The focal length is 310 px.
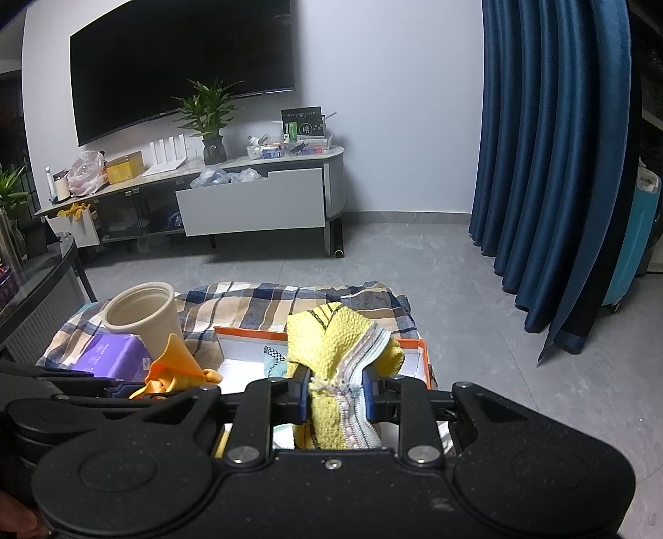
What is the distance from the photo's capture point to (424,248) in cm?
137.2

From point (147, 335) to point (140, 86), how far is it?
63.69 inches

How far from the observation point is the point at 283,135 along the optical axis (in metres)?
1.339

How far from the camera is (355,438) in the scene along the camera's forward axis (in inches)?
3.70

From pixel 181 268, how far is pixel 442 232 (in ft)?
4.276

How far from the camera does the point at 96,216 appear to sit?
1.214m

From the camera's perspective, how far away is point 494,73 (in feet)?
3.077

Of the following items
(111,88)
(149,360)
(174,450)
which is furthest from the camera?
(111,88)

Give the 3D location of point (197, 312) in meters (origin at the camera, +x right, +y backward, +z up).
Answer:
(-0.188, -0.397, -0.033)

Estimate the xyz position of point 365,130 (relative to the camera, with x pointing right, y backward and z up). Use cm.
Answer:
(15.5, -134.3, 76.6)

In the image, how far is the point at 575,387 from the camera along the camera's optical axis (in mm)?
654

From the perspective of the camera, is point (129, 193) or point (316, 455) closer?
point (316, 455)

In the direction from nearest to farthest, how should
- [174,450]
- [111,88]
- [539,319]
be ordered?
[174,450], [539,319], [111,88]

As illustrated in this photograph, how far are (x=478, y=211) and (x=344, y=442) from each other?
1.480 metres

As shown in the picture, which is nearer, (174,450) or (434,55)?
(174,450)

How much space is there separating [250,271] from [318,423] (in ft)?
4.029

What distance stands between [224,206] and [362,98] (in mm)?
818

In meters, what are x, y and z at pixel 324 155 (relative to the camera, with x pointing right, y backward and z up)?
(-0.037, -1.117, 0.518)

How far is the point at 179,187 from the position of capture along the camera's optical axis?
46.39 inches

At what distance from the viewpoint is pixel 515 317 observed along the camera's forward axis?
935mm

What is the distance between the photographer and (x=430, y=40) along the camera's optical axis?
1044 mm

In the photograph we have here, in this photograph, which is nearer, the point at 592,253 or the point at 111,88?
the point at 592,253

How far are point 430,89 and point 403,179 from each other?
50.1cm
